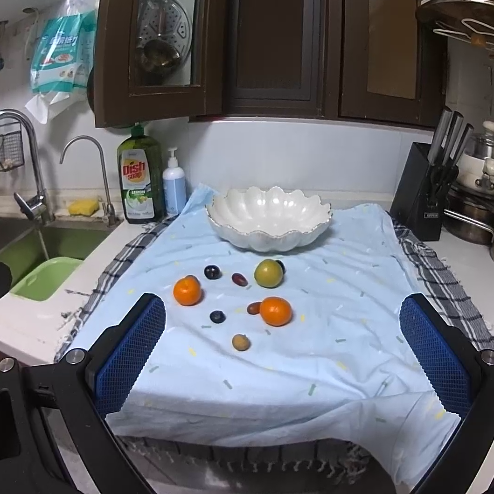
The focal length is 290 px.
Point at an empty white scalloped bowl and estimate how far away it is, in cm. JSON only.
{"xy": [269, 218], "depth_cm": 73.1}
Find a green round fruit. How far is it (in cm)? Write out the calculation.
Position in the image: (268, 273)
Edge pixels: (254, 271), (284, 276)
Span in the image = sqrt((284 - 254)**2 + (276 - 271)**2) = 30 px
Actual span ~ 5.0 cm
Distance = focal length * actual span / span in the image = 290 * 5.0 / 30 = 48.3 cm
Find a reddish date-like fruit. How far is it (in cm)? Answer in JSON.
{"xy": [239, 279], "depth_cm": 48.0}
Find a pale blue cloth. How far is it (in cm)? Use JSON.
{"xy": [232, 392], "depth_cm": 27.6}
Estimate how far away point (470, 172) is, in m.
0.63
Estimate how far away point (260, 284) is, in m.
0.47
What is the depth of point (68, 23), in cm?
54.3
